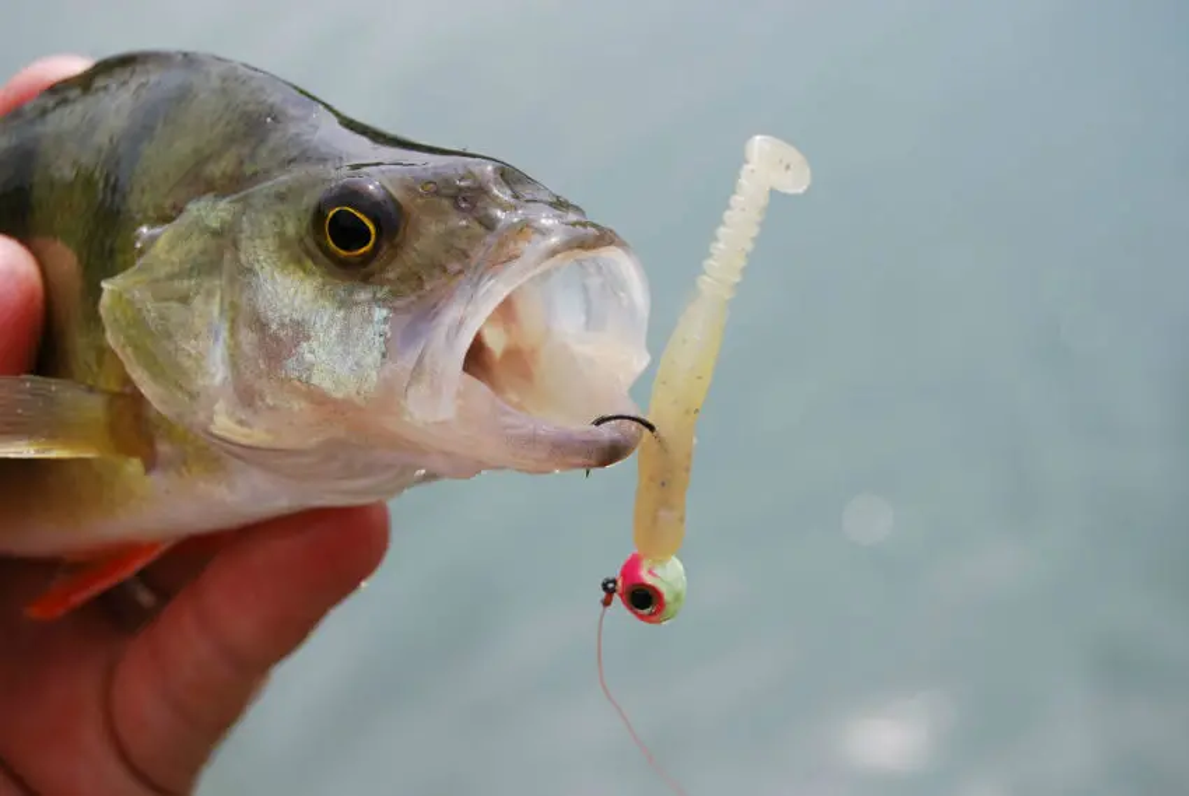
Prompt: how far away is the white curly tail lure located at (686, 399) from the camera in this shot
Answer in metres.
Response: roughly 0.16 metres

